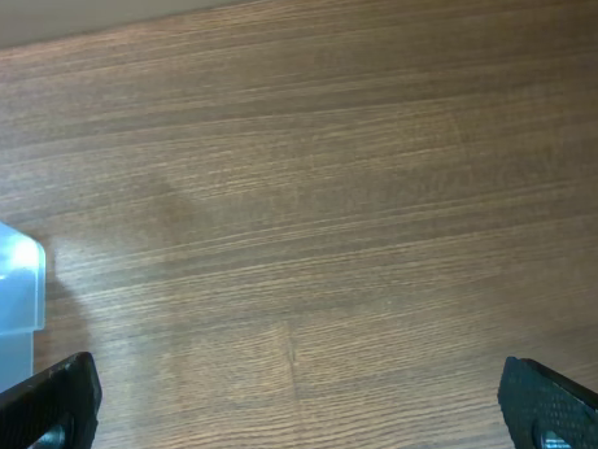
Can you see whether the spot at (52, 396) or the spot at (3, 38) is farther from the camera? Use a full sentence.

Between the spot at (3, 38) and the spot at (52, 396), the one that lies farther from the camera is the spot at (3, 38).

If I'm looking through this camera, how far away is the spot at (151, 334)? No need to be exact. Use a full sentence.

Relative to the camera, the spot at (151, 334) sits at a depth of 0.31 metres.

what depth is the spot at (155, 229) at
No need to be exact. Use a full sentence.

The camera is separated from the spot at (155, 229) by 0.33 metres.

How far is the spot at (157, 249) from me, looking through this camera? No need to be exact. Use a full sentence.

Seen from the camera, the spot at (157, 249) lies at a depth of 0.33 metres.

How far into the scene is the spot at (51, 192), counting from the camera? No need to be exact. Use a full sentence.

The estimated depth of the spot at (51, 192) from the camera is 0.34 metres.

